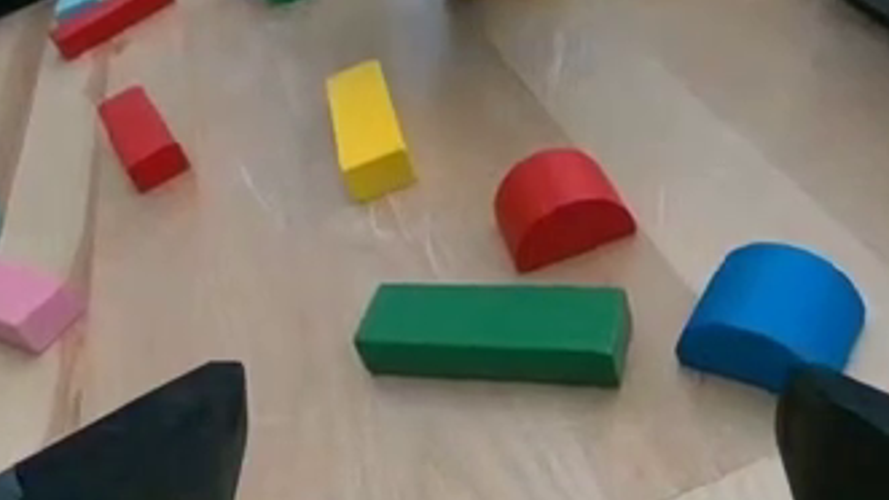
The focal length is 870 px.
How much reach is still needed along the approach axis to get level with the green bar @ (541, 334)? Roughly is fine. roughly 0.11 m
Do you need to move left to be aligned with the green bar @ (541, 334)? nope
State the lateral offset of the blue half-round block @ (780, 315) with respect to the gripper tips. Roughly is fine. right by 0.07 m
What is the remaining forward travel for the fingers to reach the blue half-round block @ (780, 315)? Roughly is fine. roughly 0.09 m
